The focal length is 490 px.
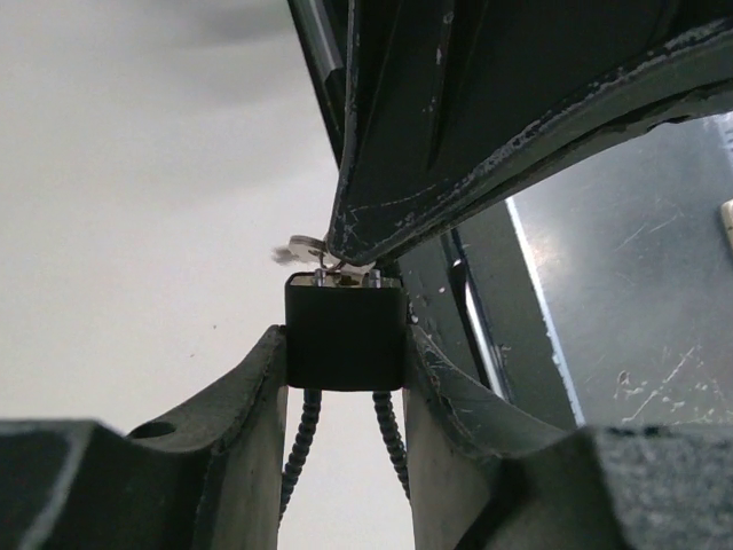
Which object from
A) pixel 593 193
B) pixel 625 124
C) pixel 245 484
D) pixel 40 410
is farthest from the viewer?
pixel 593 193

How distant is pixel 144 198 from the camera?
0.307 meters

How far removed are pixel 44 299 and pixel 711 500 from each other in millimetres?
320

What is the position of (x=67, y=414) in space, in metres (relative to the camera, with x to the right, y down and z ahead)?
(-0.169, 0.079, 0.273)

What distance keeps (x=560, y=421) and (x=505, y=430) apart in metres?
0.378

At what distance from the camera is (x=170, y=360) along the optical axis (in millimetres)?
299

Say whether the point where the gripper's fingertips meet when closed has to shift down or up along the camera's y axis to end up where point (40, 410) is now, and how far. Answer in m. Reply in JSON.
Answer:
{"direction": "down", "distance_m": 0.058}

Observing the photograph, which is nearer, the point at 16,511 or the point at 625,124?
the point at 16,511

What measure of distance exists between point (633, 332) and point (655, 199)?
0.144 meters

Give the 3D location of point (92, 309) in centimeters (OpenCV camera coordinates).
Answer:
(-16.2, 2.1, 28.6)

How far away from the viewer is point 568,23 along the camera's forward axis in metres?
0.086

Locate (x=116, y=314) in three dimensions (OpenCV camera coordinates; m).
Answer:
(-0.150, 0.024, 0.291)

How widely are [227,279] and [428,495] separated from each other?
0.833ft

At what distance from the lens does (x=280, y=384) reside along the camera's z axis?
110mm

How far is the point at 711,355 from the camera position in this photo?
1.664 ft

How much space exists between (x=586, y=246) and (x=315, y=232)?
10.23 inches

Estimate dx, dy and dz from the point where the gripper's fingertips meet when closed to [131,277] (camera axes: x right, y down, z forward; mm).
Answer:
(-138, -16, 147)

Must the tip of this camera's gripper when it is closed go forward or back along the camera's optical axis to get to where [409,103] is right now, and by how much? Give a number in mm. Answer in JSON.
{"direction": "back", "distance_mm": 40}

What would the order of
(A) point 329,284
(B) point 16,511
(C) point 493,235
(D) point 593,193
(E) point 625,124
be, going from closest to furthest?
(B) point 16,511 < (E) point 625,124 < (A) point 329,284 < (C) point 493,235 < (D) point 593,193

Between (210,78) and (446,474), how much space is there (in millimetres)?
331

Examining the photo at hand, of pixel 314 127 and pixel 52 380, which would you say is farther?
pixel 314 127

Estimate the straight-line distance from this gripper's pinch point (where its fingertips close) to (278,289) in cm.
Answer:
19.4

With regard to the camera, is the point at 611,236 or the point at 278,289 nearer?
the point at 278,289

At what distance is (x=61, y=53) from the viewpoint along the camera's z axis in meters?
0.298

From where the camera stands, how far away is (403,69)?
0.356 feet

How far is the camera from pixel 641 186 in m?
0.500

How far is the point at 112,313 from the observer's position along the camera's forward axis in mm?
290
